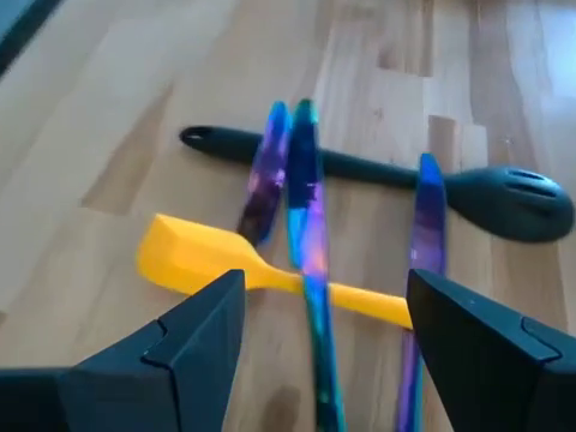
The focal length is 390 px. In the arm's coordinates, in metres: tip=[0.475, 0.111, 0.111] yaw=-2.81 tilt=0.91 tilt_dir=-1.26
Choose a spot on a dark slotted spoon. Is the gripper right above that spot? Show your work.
Dark slotted spoon: at (504, 191)
Going straight down, the gripper lands at: (310, 356)
Offset right in the image ~ 0.126 m
Offset up in the image ~ 0.102 m
Image right, in the arm's axes = (cos(yaw), sin(yaw)) = (cos(-2.81), sin(-2.81)) = (-0.946, -0.326)
Image up, in the arm's axes = (-sin(yaw), cos(yaw)) = (0.326, -0.946)
Move = offset right * image right + offset up * image up = 0.126 * (-0.946, -0.326) + 0.102 * (0.326, -0.946) = (-0.086, -0.138) m
New position = tip + move = (0.475, 0.111) + (-0.086, -0.138) = (0.389, -0.027) m
Length of the move = sqrt((-0.086)**2 + (-0.138)**2) = 0.163 m
Lined up (within 0.02 m)? 0.163 >= 0.02, so no
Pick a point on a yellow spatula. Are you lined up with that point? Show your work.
Yellow spatula: at (186, 261)
Going straight down, the gripper lands at: (310, 356)
Offset right in the image ~ -0.064 m
Offset up in the image ~ 0.043 m
Image right, in the arm's axes = (cos(yaw), sin(yaw)) = (cos(-2.81), sin(-2.81)) = (-0.946, -0.326)
Image up, in the arm's axes = (-sin(yaw), cos(yaw)) = (0.326, -0.946)
Move = offset right * image right + offset up * image up = -0.064 * (-0.946, -0.326) + 0.043 * (0.326, -0.946) = (0.075, -0.020) m
New position = tip + move = (0.475, 0.111) + (0.075, -0.020) = (0.550, 0.091) m
Length of the move = sqrt(0.075**2 + (-0.020)**2) = 0.078 m
Lined up (within 0.02 m)? 0.078 >= 0.02, so no
